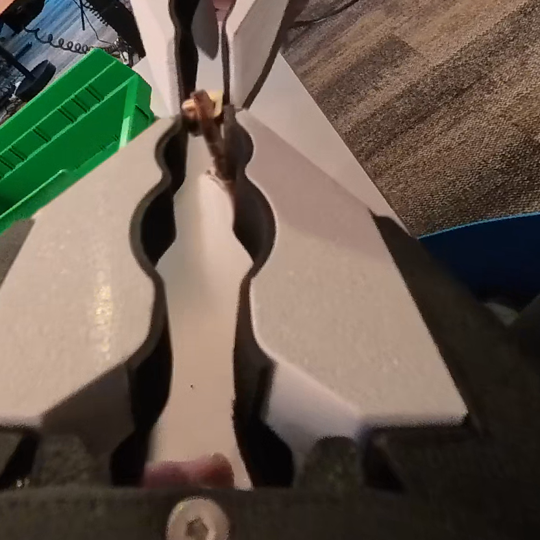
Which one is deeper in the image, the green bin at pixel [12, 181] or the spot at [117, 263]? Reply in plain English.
The green bin at pixel [12, 181] is farther.

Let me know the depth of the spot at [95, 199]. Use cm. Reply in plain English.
It's roughly 9.4 centimeters from the lens.

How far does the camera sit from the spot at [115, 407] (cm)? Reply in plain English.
It's 7.2 centimeters away.

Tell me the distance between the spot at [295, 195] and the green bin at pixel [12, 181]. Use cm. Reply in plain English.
I'd say 64.3 centimeters.

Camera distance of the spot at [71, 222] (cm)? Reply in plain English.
I'd estimate 9.0 centimeters.

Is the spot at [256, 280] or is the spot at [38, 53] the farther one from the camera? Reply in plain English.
I'd go with the spot at [38, 53].

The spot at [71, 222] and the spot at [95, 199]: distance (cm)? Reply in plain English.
They're about 0.7 centimeters apart.

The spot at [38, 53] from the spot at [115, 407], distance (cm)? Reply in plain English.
Just about 518.0 centimeters.

